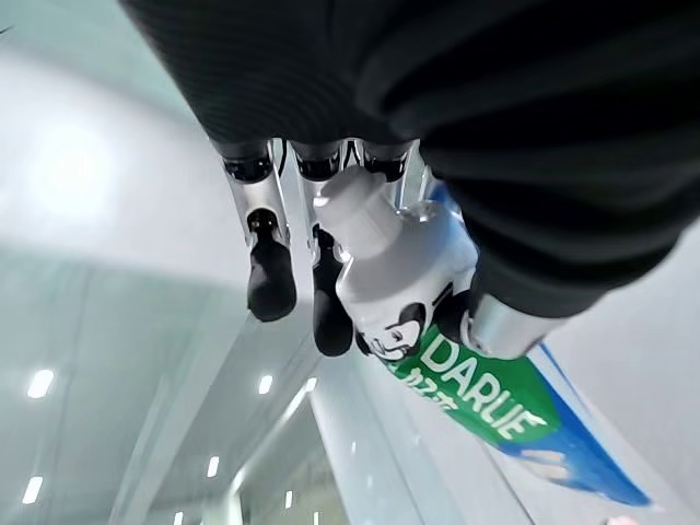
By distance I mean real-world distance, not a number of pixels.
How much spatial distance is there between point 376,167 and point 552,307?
0.080m

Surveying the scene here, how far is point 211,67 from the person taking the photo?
0.063 m

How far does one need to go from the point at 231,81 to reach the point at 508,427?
0.155 metres

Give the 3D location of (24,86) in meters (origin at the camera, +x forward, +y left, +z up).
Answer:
(0.919, 0.914, 0.538)

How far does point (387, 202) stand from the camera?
0.103m

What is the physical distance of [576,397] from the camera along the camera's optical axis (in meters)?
0.145

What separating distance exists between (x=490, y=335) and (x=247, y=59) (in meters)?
0.088

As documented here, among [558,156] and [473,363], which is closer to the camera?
[558,156]

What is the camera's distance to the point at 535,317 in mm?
85

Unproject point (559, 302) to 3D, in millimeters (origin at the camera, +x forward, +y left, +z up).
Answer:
(73, -44, -5)

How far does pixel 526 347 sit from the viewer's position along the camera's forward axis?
0.099 m

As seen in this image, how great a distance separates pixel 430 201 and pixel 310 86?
0.193ft

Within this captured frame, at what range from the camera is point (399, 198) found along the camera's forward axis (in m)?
0.139

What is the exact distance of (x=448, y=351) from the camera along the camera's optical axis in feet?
0.422

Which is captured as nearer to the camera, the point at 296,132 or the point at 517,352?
the point at 296,132

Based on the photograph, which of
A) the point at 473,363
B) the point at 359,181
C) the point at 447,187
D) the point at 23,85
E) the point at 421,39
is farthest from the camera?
the point at 23,85

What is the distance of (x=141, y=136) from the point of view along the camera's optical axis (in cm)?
109.1

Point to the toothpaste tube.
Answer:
[433, 331]
